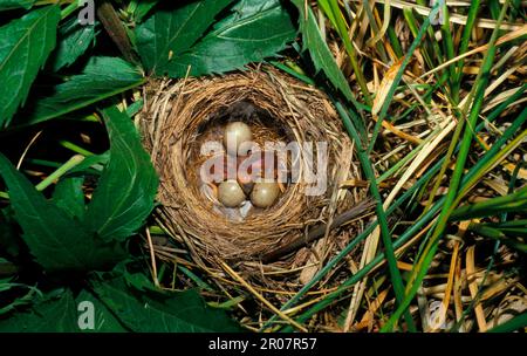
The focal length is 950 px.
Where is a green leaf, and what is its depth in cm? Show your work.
Position in the image: (161, 309)
Opposite edges: (95, 293), (239, 328)
Size in the image = sqrt((239 - 95)^2 + (328 - 293)^2) = 148 px
Real size ≈ 7.4 cm
Distance from the camera = focal length * real size / size in the image = 950 * 7.4 / 148 = 47.5 cm
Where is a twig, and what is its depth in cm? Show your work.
Position in the image: (320, 231)
Opposite edges: (262, 261), (374, 203)
Size in the image = sqrt((374 - 262)^2 + (261 - 203)^2) = 126 px
Real size ≈ 6.7 cm
Distance from the camera = focal length * real size / size in the image = 950 * 6.7 / 126 = 50.5 cm
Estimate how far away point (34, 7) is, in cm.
47.7
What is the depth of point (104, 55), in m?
0.510
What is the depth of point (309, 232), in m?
0.515
